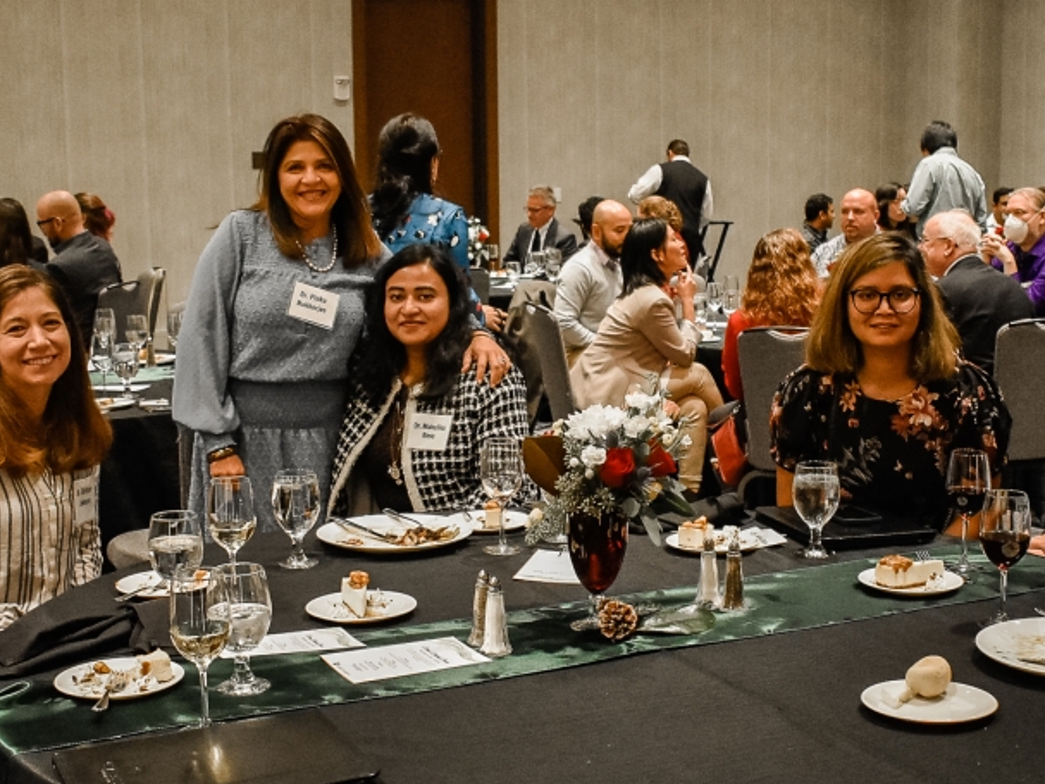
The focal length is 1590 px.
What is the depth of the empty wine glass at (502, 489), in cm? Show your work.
Edges: (500, 437), (500, 555)
True size ~ 19.4 cm
Size in pixels = 555 - 437 = 118 px
Distance = focal length * true size / size in pixels = 1590 * 19.4 / 118 = 261.4 cm
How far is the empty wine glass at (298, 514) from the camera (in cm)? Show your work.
Edges: (295, 470), (295, 569)
True size ~ 15.9 cm
Size in pixels = 569 - 470 = 99 px
Distance = focal length * true size / size in pixels = 1590 * 15.9 / 99 = 255.4 cm
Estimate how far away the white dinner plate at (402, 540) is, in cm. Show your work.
Edges: (316, 536), (471, 532)
True size ~ 27.2 cm
Size in pixels = sqrt((471 - 316)**2 + (536 - 532)**2) = 155 px
Distance = focal length * true size / size in pixels = 1590 * 27.2 / 155 = 279.0 cm
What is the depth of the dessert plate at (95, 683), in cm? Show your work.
Edges: (52, 682), (184, 675)
True size ~ 16.5 cm
Size in pixels = sqrt((184 - 52)**2 + (682 - 675)**2) = 132 px
Distance = focal length * true size / size in pixels = 1590 * 16.5 / 132 = 198.8 cm
